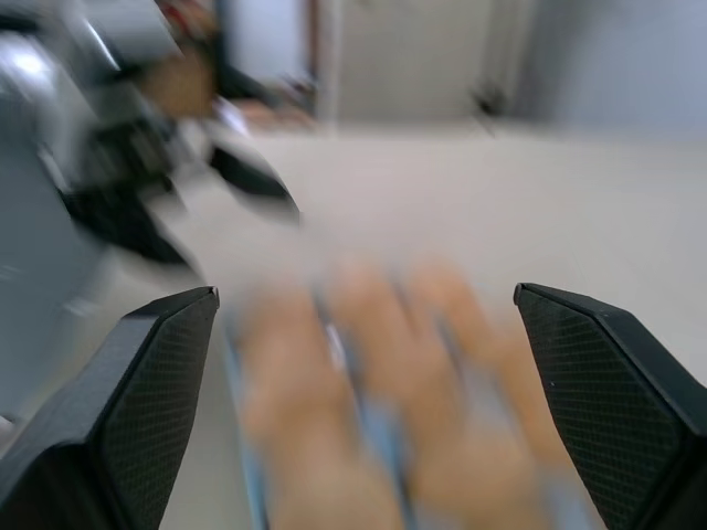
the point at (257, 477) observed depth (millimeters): 191
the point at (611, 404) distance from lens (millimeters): 67
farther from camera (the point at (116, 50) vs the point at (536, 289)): point at (116, 50)
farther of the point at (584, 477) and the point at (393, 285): point at (393, 285)
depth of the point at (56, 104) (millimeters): 217
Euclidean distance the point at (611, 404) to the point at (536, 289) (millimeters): 32
